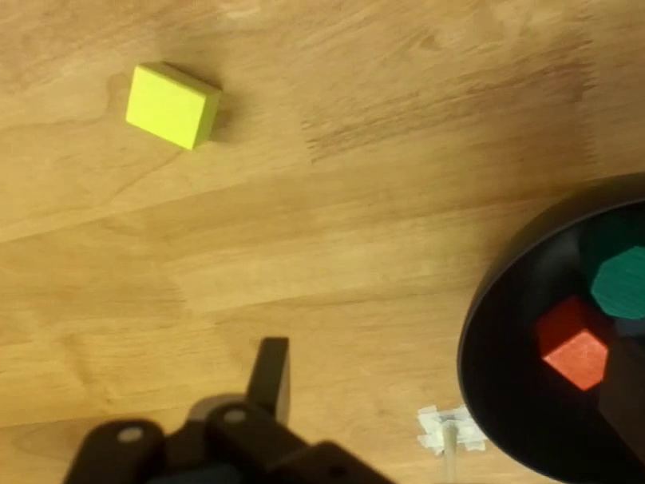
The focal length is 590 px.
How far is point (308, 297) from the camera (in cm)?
35.4
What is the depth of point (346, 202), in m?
0.31
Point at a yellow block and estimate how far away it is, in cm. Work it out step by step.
Position in the image: (172, 108)
Edges: (130, 86), (214, 124)
Size in pixels = √((214 - 130)² + (124 - 86)²) = 92 px
Actual size ≈ 4.2 cm
Depth = focal length × actual size / size in pixels = 590 × 4.2 / 92 = 26.9 cm
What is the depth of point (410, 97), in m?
0.28
